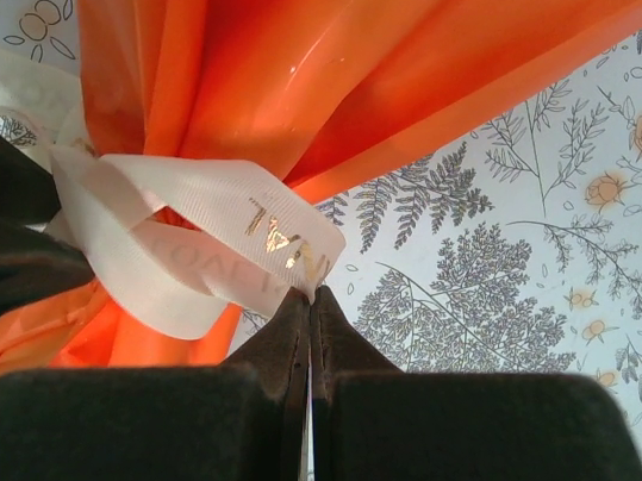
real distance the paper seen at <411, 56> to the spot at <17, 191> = 5 inches
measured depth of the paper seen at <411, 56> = 6 inches
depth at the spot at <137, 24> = 5 inches
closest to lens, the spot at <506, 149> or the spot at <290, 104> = the spot at <290, 104>
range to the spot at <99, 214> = 5 inches
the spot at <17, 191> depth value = 6 inches
